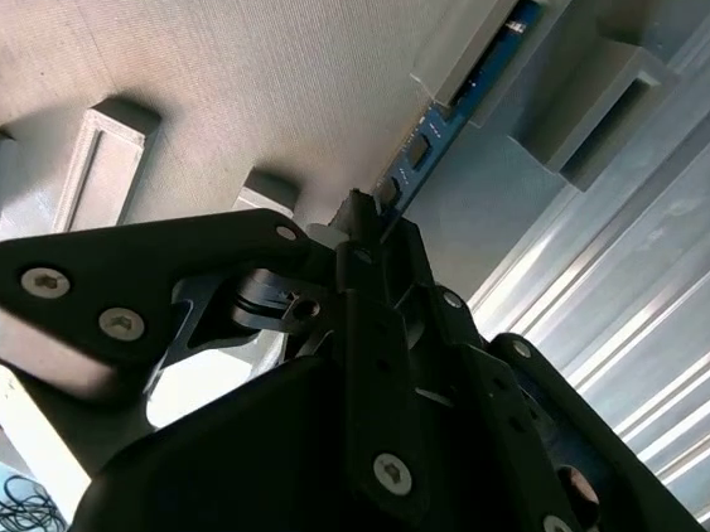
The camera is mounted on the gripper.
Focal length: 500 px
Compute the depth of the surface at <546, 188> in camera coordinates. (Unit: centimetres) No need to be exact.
16 cm.

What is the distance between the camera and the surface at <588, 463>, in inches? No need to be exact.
4 in.

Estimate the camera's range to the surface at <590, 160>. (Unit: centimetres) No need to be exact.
13 cm.

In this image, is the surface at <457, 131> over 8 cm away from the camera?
Yep.

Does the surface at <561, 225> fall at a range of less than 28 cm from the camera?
Yep.

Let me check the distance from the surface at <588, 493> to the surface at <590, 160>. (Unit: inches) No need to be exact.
3 in.

